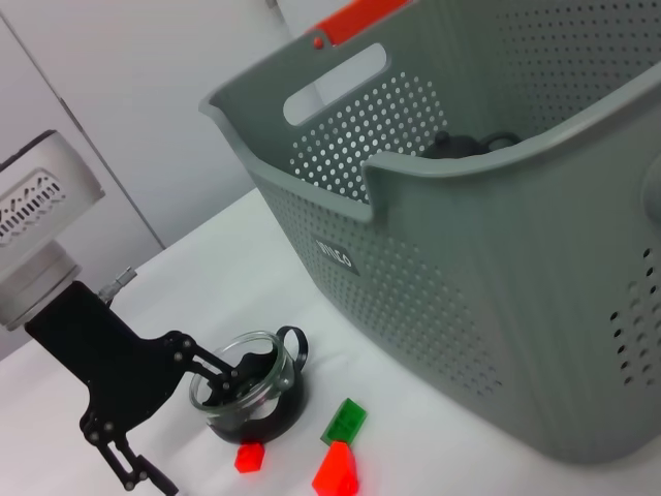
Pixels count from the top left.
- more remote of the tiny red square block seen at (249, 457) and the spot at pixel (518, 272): the tiny red square block seen at (249, 457)
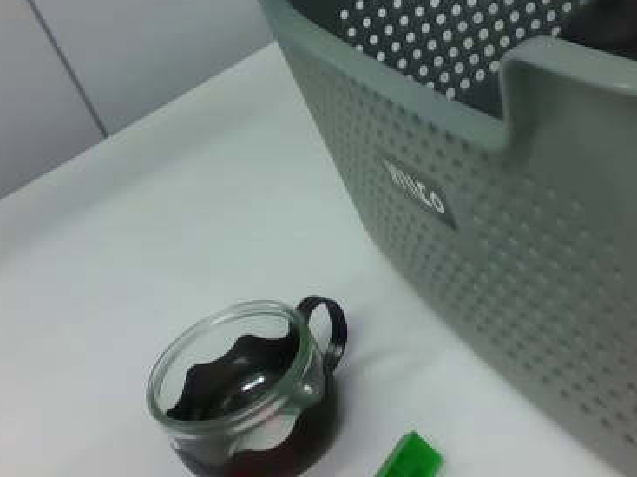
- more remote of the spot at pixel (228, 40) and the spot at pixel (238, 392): the spot at pixel (228, 40)
